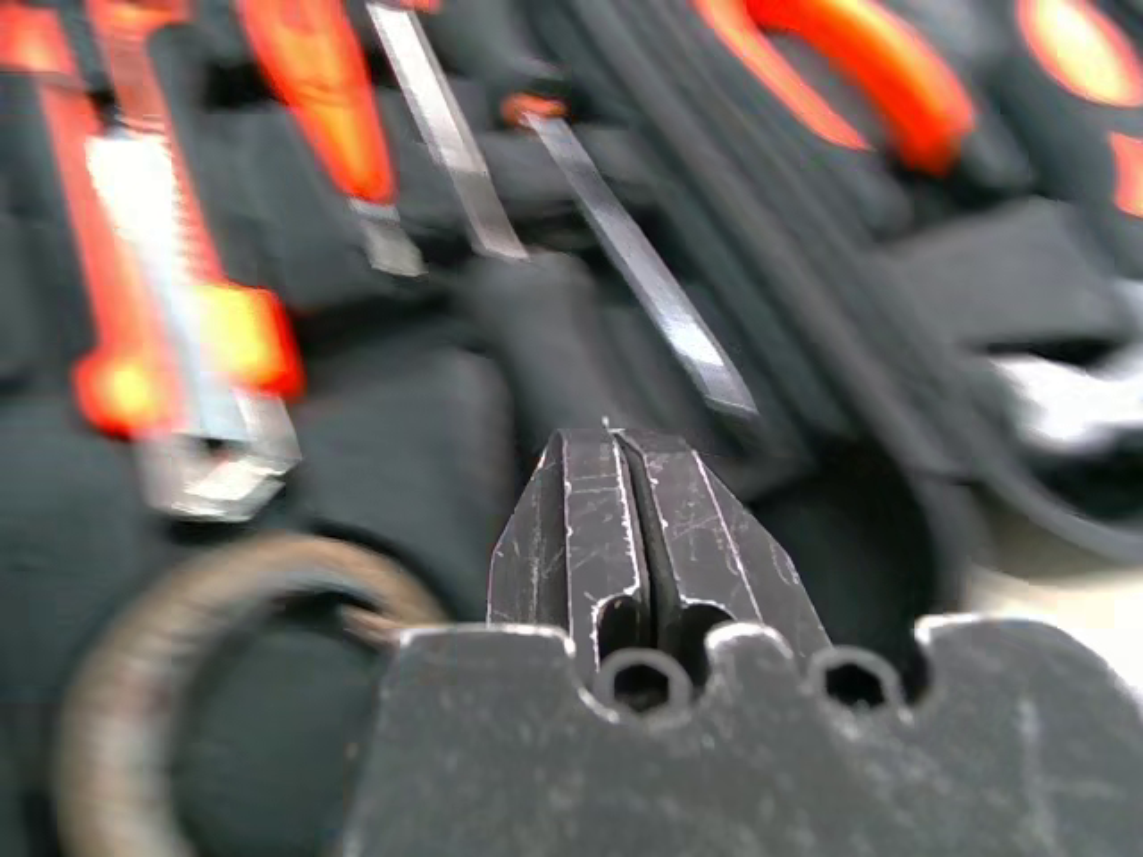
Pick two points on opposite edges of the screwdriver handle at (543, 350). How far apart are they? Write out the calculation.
True size ≈ 1.8 cm
Endpoints: (502, 367), (600, 328)
Size in the image = √((600 - 502)² + (367 - 328)²) = 105 px
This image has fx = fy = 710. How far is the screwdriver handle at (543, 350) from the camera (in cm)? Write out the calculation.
Depth = focal length · true size / size in the image = 710 · 1.8 / 105 = 12.2 cm
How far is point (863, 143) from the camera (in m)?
0.17
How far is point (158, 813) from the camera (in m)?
0.10
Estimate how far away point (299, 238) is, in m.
0.14
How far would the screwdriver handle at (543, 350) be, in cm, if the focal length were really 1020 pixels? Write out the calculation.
Depth = focal length · true size / size in the image = 1020 · 1.8 / 105 = 17.5 cm
